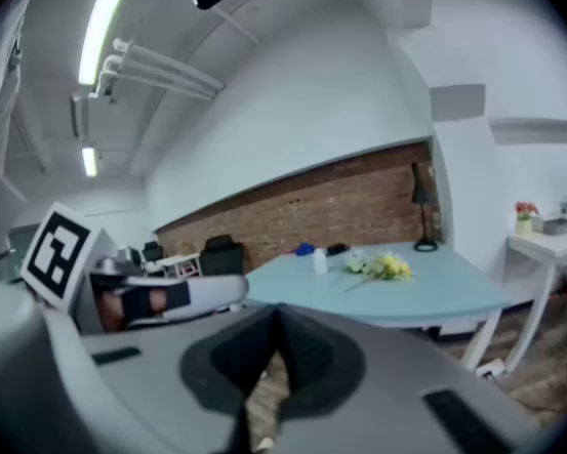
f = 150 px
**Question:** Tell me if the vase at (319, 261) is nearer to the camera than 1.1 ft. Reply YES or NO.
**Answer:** NO.

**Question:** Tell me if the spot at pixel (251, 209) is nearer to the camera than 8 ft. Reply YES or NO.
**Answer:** YES.

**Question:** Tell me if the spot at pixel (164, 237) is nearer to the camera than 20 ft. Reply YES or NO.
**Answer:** YES.

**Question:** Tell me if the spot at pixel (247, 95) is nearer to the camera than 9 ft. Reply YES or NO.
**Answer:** YES.

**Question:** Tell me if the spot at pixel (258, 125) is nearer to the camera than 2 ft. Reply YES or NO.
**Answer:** NO.

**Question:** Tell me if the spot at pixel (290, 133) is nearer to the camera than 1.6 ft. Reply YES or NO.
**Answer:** NO.

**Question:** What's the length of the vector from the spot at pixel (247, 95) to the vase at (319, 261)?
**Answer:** I get 5.7 ft.

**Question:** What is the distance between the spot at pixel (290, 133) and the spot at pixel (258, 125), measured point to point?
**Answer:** ~1.2 ft

